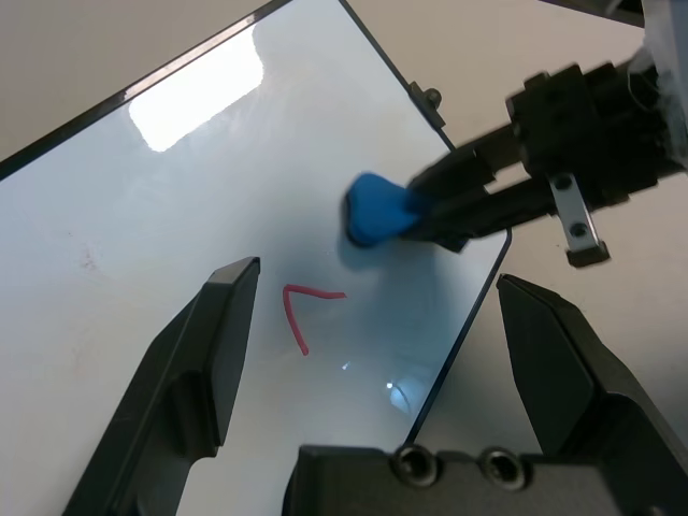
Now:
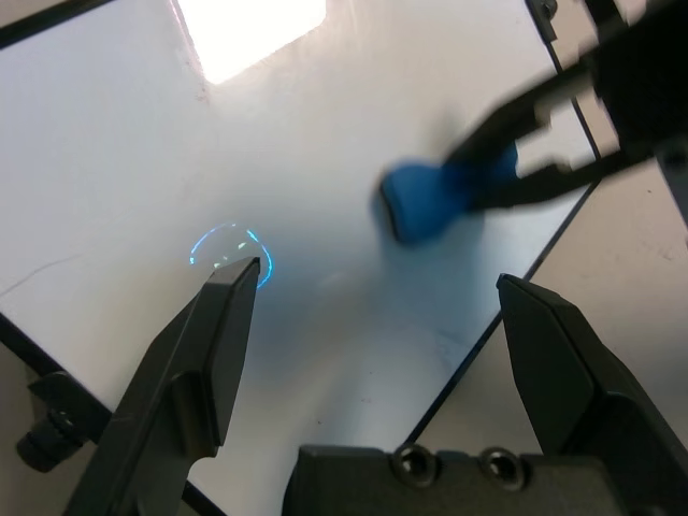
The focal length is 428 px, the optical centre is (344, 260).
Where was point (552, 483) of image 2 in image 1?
on the gripper
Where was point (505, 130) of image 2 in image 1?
moved
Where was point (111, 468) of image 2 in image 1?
on the gripper
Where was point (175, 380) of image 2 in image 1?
on the gripper
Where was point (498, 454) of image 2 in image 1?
on the gripper
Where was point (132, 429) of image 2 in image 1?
on the gripper
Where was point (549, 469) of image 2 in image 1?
on the gripper
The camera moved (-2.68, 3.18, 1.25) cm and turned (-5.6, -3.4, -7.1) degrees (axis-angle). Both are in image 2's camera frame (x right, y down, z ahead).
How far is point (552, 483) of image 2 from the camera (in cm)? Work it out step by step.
In image 1: it moves with the camera, so can't triangulate
Depth by eye ≈ 5.8 cm
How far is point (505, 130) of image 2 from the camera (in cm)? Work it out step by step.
In image 1: it moved, so can't triangulate
Depth by eye ≈ 18.3 cm
